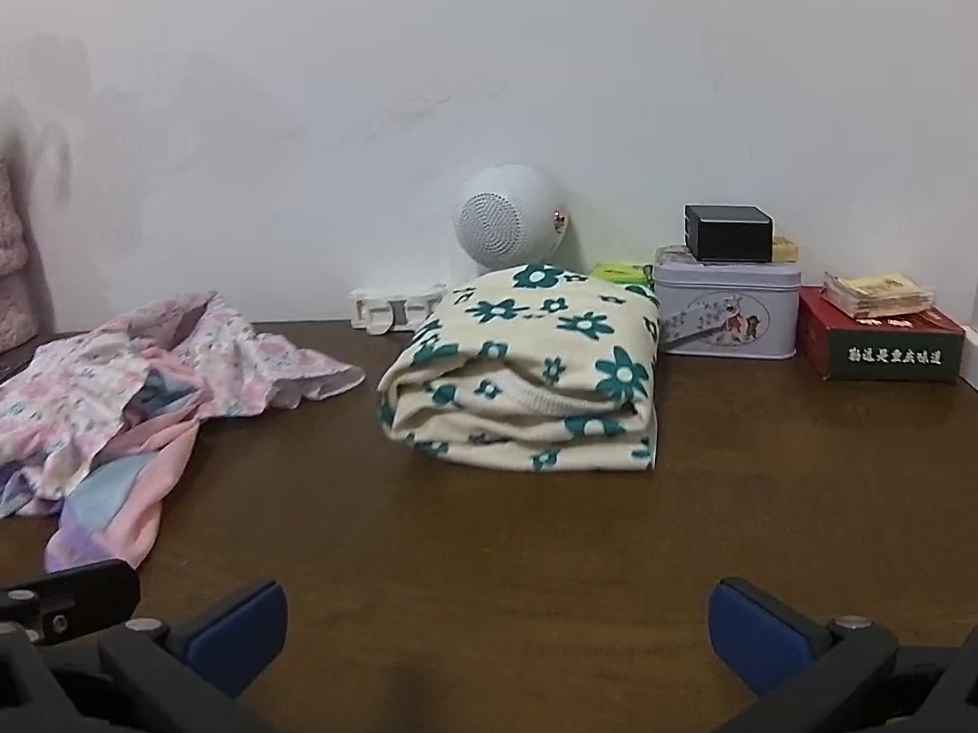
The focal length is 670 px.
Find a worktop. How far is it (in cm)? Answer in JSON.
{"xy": [590, 534], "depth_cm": 28.1}
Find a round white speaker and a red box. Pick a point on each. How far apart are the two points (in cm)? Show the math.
Round white speaker: at (505, 216), depth ≈ 44.8 cm
Red box: at (884, 345), depth ≈ 37.8 cm
Difference across the image ≈ 26.2 cm
Depth difference = 44.8 − 37.8 = 7.0 cm
Distance = √(difference across the image² + depth difference²) = √(26.2² + 7.0²) = 27.1 cm
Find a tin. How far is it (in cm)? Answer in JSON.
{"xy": [728, 310], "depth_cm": 42.9}
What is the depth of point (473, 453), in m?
0.336
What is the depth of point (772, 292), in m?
0.416
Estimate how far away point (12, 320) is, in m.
0.667
